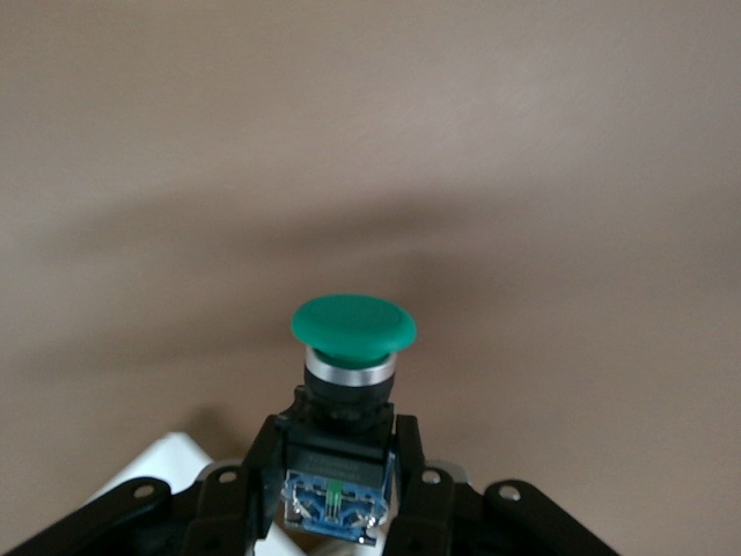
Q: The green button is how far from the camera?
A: 13.7cm, roughly.
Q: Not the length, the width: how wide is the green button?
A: My estimate is 3.8cm.
